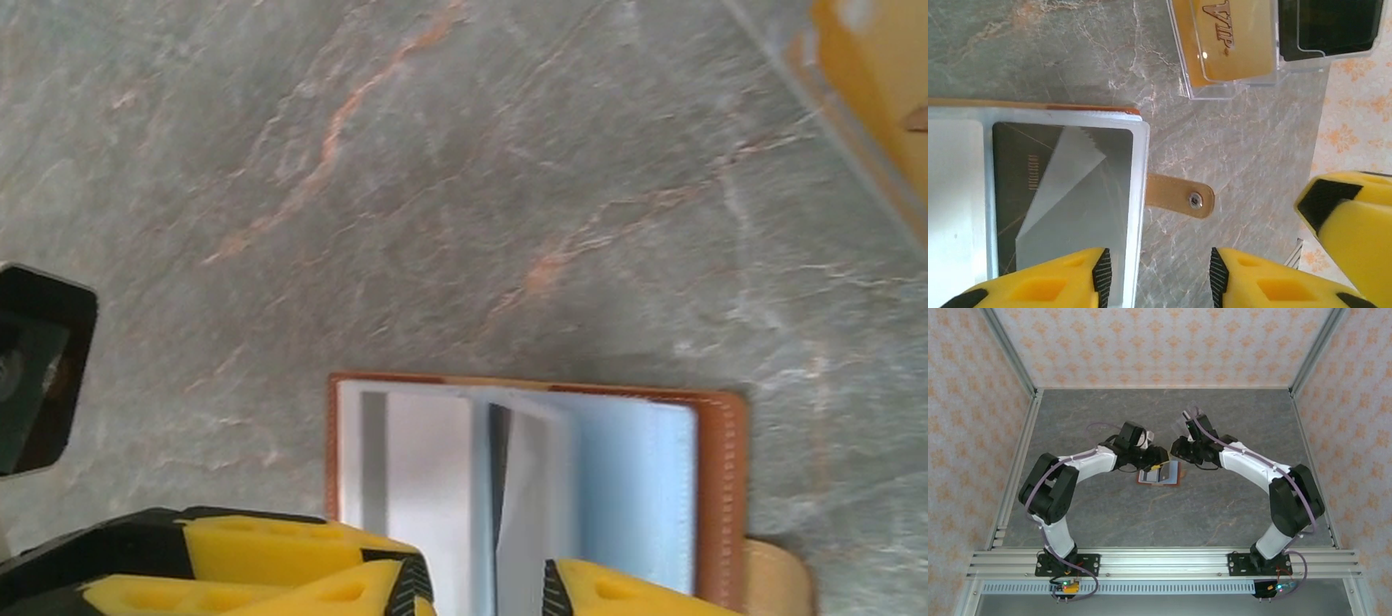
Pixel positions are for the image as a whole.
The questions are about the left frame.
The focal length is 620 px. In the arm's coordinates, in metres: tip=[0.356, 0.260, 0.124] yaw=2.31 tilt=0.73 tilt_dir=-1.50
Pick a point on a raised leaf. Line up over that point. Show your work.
Raised leaf: pixel (519, 502)
Spot straight below the gripper: (679, 473)
Error right in the image ~ -0.050 m
Error up in the image ~ -0.016 m
Image right, in the arm's axes = (cos(yaw), sin(yaw)) = (cos(2.31), sin(2.31)) = (-0.674, 0.739)
Image up, in the arm's axes = (-sin(yaw), cos(yaw)) = (-0.739, -0.674)
Move = error right * image right + error up * image up = -0.050 * (-0.674, 0.739) + (-0.016) * (-0.739, -0.674) = (0.046, -0.026) m
Target = tip + move = (0.356, 0.260) + (0.046, -0.026) = (0.402, 0.234) m
Length of the move = sqrt(0.046**2 + (-0.026)**2) = 0.053 m
Lined up before the move (within 0.02 m)? 0.053 >= 0.02, so no
